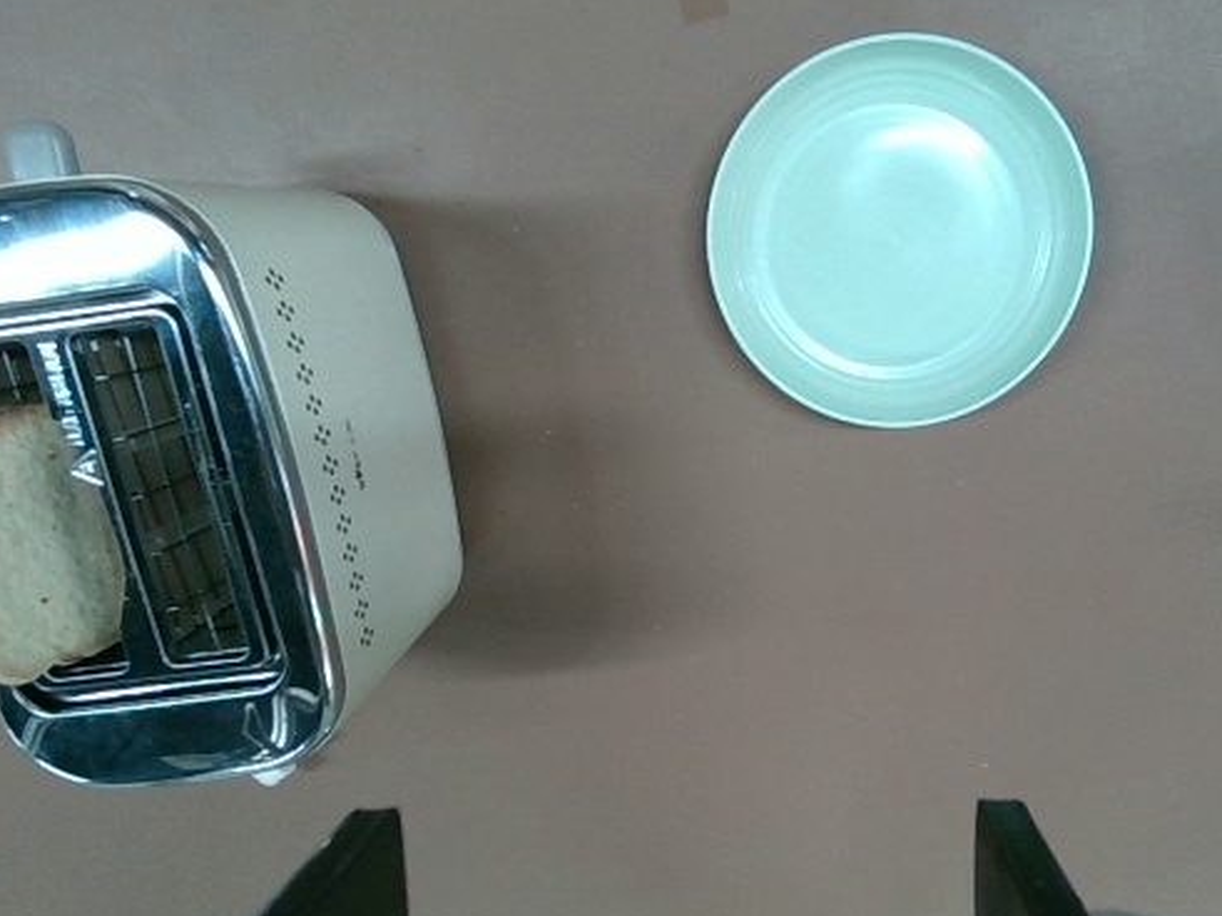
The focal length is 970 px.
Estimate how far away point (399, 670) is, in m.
0.592
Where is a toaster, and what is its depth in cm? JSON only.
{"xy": [327, 401], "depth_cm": 40.9}
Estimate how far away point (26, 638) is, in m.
0.371
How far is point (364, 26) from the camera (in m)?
0.503
